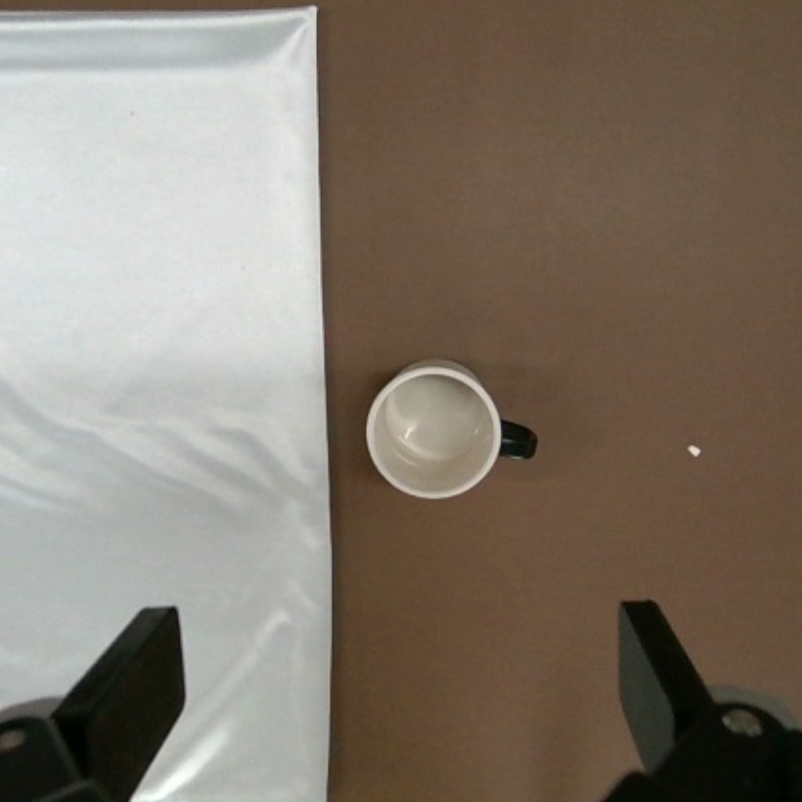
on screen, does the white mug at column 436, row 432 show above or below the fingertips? above
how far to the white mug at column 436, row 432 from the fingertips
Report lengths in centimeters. approx 44.7 cm
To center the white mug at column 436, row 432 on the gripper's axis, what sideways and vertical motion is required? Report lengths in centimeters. 0.3 cm to the right; 6.4 cm down
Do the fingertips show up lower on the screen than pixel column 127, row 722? no
